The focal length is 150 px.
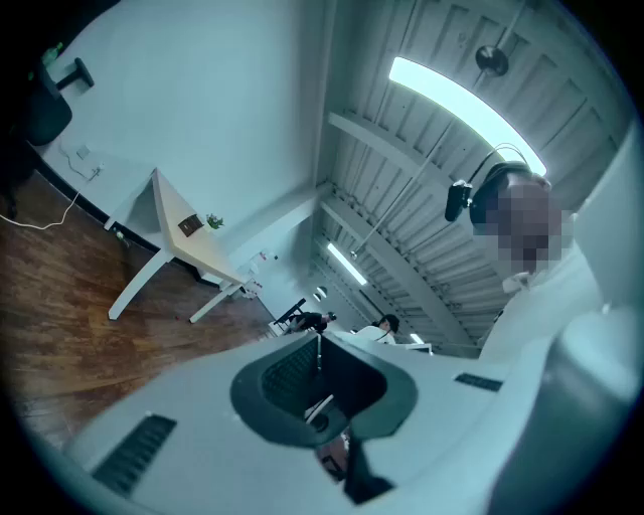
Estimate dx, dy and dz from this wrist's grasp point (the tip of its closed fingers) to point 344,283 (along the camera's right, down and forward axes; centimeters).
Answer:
(68.0, 73.1, 449.1)

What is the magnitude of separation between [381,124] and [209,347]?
3.007 m

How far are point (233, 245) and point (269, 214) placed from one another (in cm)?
72.6

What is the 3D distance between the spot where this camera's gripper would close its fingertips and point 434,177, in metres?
1.666

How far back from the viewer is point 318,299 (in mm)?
4500

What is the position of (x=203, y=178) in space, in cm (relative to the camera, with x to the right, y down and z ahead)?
(-118.5, -79.5, 119.3)

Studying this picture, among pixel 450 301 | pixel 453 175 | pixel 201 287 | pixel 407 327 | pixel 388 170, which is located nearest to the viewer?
pixel 453 175

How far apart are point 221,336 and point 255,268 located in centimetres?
142.9

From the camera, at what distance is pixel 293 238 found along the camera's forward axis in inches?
145.07

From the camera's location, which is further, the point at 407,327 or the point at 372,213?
the point at 407,327

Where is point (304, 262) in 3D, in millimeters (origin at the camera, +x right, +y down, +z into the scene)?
(-570, 138, 4809)

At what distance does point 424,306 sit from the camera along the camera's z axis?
225.3cm

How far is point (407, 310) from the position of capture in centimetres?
341.9

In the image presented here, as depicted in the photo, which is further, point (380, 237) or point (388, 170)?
point (380, 237)

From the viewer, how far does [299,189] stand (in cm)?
245.8

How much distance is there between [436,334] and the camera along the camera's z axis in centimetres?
292.6

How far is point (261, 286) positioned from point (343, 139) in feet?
13.107

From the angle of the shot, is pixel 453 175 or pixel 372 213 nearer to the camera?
pixel 453 175

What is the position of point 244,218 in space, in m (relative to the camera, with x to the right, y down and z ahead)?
(-1.161, -0.580, 2.076)

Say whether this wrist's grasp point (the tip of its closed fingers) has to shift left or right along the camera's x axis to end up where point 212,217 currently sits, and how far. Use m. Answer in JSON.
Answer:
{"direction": "left", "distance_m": 1.102}

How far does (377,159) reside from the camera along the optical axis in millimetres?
1673

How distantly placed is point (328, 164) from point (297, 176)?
0.540 meters

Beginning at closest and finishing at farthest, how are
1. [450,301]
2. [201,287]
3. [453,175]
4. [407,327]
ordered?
[453,175] < [201,287] < [450,301] < [407,327]

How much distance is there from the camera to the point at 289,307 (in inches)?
173.63

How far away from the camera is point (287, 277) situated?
4.619m

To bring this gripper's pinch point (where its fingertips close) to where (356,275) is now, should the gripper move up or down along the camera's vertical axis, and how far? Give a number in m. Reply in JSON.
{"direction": "down", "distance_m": 0.301}

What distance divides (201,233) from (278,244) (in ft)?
7.574
